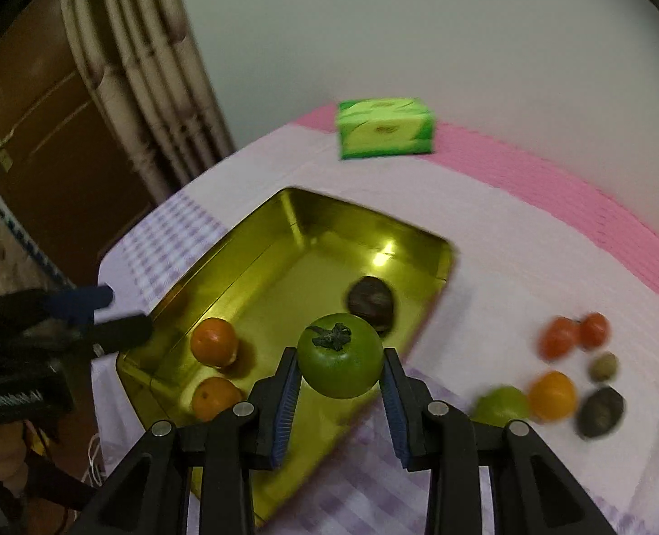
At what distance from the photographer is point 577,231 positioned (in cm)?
22.8

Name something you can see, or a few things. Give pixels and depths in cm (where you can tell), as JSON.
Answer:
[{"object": "curtain", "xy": [146, 89], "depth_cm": 69.2}, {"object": "brown door", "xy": [46, 125]}, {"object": "green tissue box", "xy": [385, 127], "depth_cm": 33.1}, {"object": "green tomato", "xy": [339, 362], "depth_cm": 10.0}, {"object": "gold tray", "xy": [259, 265], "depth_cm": 26.8}, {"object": "dark fruit", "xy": [370, 303], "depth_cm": 19.5}]

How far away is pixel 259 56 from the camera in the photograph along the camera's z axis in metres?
0.609

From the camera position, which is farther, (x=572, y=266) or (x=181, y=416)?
(x=572, y=266)

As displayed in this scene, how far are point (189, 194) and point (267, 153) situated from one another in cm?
14.6

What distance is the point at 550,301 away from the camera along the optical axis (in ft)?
0.619

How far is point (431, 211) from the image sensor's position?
0.922 feet

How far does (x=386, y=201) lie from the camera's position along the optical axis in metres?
0.302

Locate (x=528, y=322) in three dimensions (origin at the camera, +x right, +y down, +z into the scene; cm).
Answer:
(16.2, 4.3, 18.3)

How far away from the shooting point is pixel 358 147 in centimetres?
35.7

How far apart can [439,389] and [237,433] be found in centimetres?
14.9

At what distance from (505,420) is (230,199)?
385 mm

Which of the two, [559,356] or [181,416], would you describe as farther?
[181,416]

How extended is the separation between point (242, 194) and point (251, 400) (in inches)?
12.92

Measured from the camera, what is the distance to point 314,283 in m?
0.244

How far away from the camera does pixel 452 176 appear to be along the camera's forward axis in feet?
1.038

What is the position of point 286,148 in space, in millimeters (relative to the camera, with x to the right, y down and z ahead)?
(-71, -198, 432)

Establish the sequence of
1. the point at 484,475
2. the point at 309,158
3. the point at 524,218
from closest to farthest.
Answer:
the point at 484,475 < the point at 524,218 < the point at 309,158
